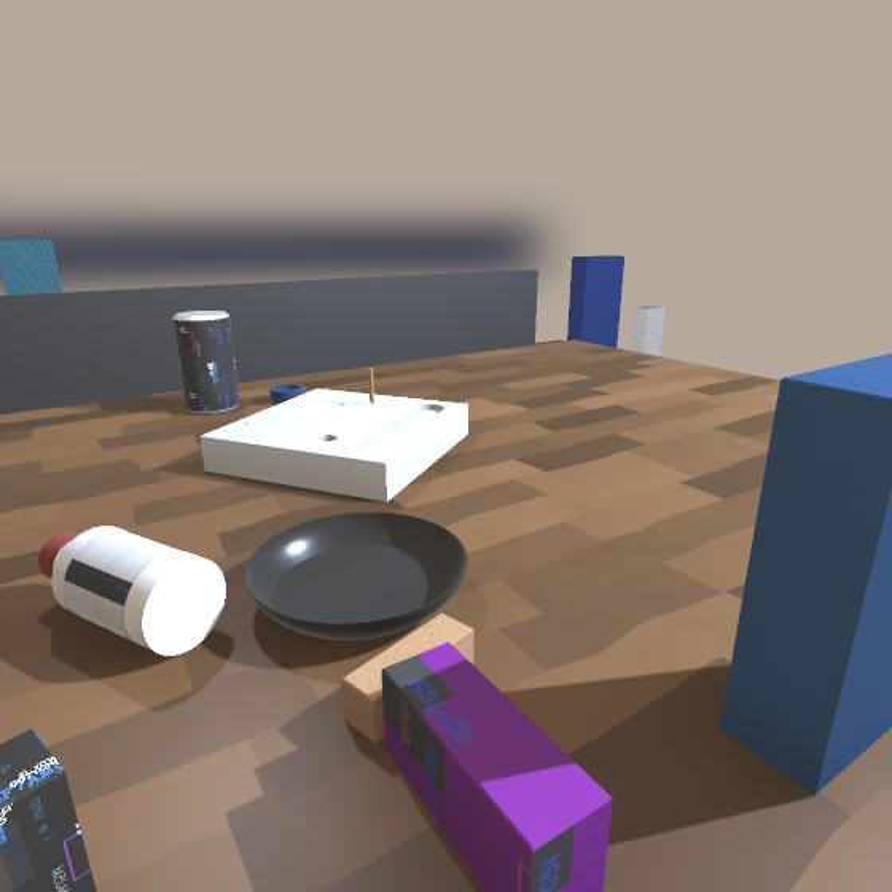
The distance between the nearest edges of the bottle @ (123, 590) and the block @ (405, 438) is 17.9 centimetres.
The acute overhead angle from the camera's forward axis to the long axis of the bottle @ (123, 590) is 60°.
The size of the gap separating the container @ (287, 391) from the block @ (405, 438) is 6.6 centimetres.
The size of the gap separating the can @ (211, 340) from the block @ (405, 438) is 11.6 centimetres.
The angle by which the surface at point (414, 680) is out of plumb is 90°.
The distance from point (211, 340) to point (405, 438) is 32.8 centimetres.
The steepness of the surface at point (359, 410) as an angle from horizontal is 0°.
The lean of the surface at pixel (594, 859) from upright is 0°.
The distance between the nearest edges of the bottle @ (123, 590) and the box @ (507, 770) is 13.5 centimetres.
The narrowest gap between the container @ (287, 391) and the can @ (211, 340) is 3.9 centimetres.
